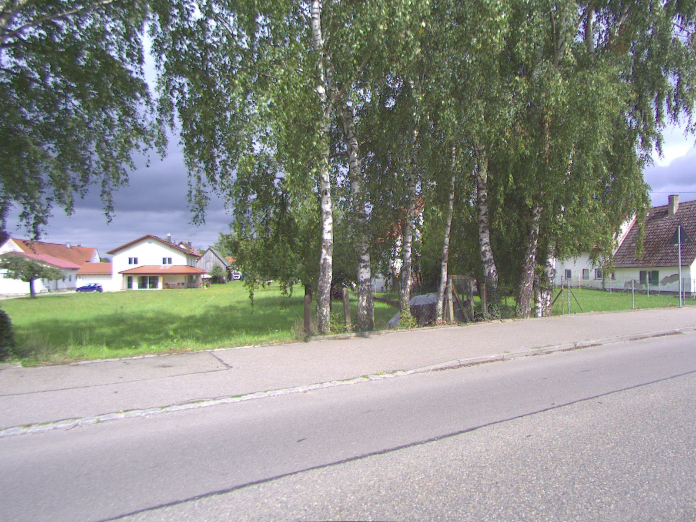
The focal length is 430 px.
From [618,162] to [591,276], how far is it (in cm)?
3070

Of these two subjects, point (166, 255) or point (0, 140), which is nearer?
point (0, 140)

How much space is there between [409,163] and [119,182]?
17.0 feet

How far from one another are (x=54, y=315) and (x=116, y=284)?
51622mm

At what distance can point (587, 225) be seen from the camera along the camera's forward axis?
1299cm

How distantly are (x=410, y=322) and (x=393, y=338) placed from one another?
1.84 metres

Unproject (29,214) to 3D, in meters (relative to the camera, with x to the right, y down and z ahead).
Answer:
(-5.28, -0.74, 7.19)

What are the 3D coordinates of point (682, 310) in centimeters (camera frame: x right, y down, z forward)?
(1054, 151, 1334)

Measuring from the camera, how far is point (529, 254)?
11.7 metres

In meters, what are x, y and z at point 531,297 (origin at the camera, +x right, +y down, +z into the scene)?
(5.42, 1.04, 12.56)

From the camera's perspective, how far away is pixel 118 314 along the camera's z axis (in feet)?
73.4

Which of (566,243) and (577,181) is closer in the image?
(577,181)

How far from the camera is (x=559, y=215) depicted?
10784 millimetres

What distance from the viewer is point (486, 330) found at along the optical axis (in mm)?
9034

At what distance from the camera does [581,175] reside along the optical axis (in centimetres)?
917

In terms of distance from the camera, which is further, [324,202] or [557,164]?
[557,164]

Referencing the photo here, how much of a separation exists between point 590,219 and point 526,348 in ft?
18.0

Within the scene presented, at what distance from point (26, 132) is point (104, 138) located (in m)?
1.12

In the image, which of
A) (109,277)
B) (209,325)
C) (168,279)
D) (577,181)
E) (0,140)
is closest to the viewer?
(0,140)

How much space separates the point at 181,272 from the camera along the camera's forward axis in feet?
236

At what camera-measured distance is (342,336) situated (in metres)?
8.44

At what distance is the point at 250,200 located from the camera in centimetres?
1187

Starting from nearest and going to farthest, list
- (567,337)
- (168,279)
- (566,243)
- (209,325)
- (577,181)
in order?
(567,337)
(577,181)
(566,243)
(209,325)
(168,279)
